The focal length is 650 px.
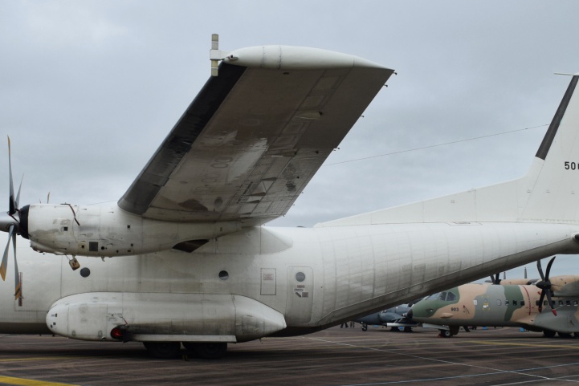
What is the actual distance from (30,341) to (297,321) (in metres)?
10.9

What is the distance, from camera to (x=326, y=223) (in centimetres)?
1723

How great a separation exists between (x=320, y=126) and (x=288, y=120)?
0.63m

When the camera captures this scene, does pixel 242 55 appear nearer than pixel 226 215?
Yes

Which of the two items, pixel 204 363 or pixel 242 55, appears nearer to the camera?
pixel 242 55

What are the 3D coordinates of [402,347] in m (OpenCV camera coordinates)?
(3.84, 5.28, 21.84)

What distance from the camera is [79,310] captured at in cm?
1441

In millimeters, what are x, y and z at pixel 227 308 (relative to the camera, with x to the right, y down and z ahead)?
(-1474, 2746, 15120)

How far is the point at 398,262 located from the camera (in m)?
16.1

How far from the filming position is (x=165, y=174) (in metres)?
11.6

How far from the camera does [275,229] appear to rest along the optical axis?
655 inches

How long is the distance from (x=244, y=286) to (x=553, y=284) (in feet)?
64.1

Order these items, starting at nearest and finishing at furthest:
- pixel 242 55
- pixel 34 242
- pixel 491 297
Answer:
1. pixel 242 55
2. pixel 34 242
3. pixel 491 297

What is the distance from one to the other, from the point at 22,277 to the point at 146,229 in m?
3.78

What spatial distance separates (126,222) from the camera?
13345 millimetres

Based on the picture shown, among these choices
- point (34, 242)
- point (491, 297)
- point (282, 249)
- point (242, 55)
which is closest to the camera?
point (242, 55)

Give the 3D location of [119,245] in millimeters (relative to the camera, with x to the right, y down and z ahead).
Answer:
(-3580, 1113, 13374)

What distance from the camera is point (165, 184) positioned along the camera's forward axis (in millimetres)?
11980

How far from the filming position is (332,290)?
52.3ft

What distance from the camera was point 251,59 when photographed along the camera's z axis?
7.80m

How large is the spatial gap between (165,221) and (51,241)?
2358 mm

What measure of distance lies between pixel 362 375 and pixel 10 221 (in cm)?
809

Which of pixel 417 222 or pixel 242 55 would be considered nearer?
pixel 242 55
